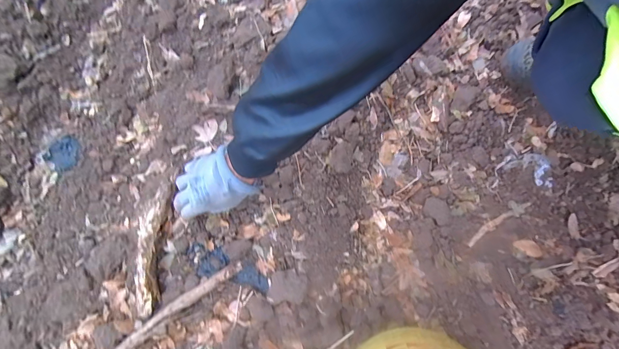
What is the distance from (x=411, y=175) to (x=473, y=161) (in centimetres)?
10.7

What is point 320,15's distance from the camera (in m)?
0.254

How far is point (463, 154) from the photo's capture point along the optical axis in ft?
1.856

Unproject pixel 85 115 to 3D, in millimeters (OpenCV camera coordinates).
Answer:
(-416, -109, 612)

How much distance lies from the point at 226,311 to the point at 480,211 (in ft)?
1.458

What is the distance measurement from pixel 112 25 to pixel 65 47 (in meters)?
0.095

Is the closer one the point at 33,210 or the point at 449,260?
the point at 449,260

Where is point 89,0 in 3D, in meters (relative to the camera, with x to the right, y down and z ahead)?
(-0.433, -0.342, 0.649)

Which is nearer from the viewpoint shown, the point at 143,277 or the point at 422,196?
the point at 143,277

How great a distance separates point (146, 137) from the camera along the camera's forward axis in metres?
0.592

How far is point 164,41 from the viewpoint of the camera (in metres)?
0.592

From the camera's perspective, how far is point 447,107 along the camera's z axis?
588 mm

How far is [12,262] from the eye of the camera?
1.904ft

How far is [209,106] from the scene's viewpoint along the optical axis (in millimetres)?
545

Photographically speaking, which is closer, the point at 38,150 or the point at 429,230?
the point at 429,230

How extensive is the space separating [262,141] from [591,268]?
0.531 meters

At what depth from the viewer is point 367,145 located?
1.895 feet

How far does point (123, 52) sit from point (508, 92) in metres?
0.700

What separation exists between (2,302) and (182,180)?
1.294 ft

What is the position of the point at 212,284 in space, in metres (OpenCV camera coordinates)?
(-0.147, 0.165, 0.496)

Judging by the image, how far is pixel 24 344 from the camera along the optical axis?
49.3 centimetres
